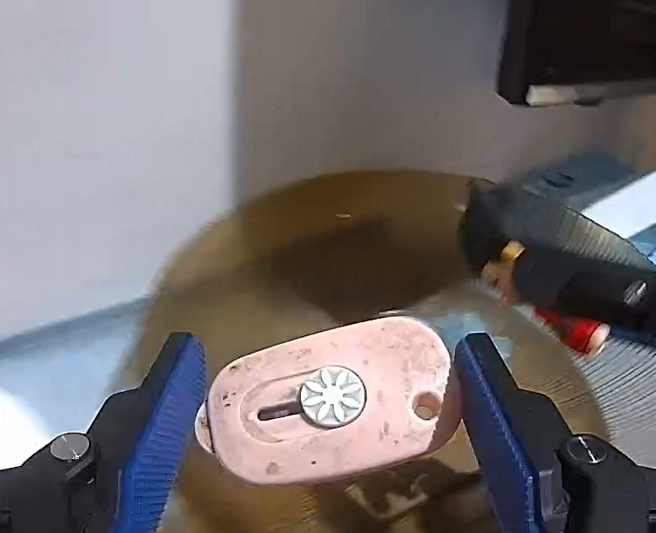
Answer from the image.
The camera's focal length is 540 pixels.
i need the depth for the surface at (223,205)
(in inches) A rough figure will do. 12 in.
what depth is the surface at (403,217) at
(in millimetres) 342 mm.
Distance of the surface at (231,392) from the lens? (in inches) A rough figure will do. 5 in.
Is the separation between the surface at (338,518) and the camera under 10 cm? No.
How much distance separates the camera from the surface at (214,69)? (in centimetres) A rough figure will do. 25 cm.
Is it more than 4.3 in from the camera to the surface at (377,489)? Yes.
